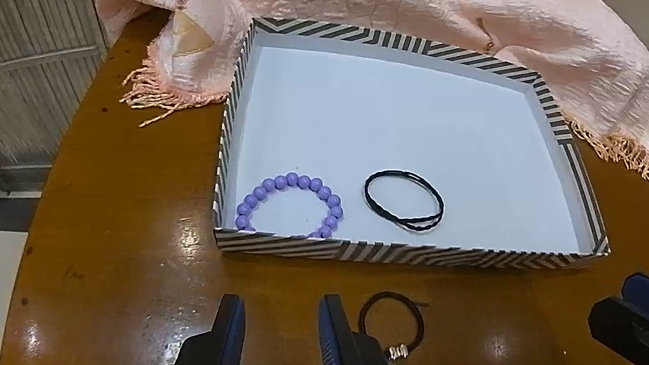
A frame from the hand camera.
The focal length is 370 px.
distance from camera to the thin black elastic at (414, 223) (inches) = 10
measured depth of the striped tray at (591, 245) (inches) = 10
